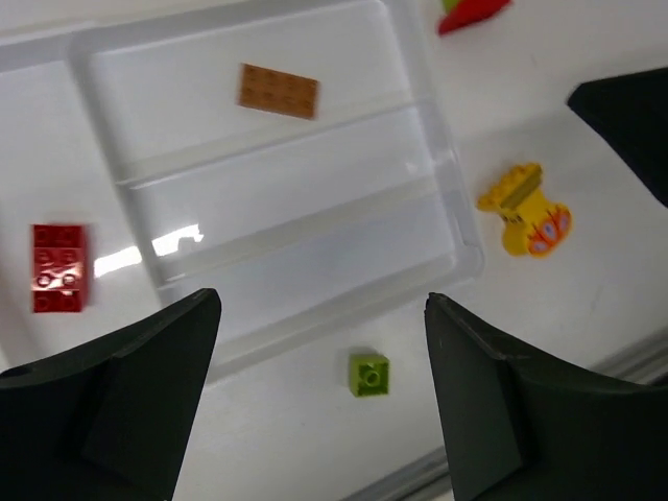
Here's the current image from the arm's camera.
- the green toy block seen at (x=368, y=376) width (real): 4 cm
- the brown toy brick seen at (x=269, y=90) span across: 3 cm
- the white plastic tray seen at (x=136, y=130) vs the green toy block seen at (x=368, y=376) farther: the green toy block
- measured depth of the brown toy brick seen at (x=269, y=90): 33 cm
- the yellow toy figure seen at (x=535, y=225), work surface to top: 3 cm
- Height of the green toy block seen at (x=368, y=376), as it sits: 2 cm
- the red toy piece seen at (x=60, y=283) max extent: 6 cm
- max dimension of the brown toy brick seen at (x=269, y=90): 6 cm
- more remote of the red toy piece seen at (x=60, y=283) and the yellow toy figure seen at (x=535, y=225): the yellow toy figure
